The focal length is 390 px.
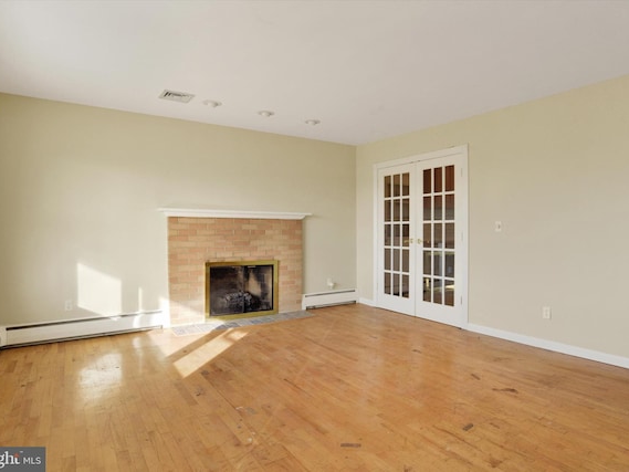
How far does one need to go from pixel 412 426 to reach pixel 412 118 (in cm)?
355

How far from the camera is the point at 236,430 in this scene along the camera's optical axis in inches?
92.3

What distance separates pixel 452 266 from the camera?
191 inches

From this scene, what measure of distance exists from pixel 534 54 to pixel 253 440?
132 inches

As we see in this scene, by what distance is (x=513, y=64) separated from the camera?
3177mm

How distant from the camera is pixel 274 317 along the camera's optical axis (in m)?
5.30

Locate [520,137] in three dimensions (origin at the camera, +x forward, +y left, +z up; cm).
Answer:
(414, -219, 105)

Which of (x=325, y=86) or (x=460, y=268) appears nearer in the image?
(x=325, y=86)

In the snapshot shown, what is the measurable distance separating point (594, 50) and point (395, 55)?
1.46m

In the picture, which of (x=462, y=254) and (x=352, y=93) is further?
(x=462, y=254)

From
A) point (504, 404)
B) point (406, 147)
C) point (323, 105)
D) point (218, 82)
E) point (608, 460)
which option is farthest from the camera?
point (406, 147)

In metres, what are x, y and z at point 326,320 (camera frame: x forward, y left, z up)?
(5.21, -0.16, -1.11)

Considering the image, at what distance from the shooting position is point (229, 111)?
178 inches

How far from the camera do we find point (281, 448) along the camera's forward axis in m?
2.15

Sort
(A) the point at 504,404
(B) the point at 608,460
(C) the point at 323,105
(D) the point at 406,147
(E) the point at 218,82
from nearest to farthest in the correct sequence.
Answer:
1. (B) the point at 608,460
2. (A) the point at 504,404
3. (E) the point at 218,82
4. (C) the point at 323,105
5. (D) the point at 406,147

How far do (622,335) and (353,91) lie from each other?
129 inches

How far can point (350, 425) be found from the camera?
7.91ft

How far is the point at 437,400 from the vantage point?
2.74 m

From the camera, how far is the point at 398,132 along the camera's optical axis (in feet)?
17.7

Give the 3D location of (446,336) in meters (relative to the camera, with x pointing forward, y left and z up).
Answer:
(4.39, -1.48, -1.13)

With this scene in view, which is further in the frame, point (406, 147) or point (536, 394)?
point (406, 147)

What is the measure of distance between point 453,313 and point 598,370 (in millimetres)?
1698

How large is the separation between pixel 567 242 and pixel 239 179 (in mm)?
3868
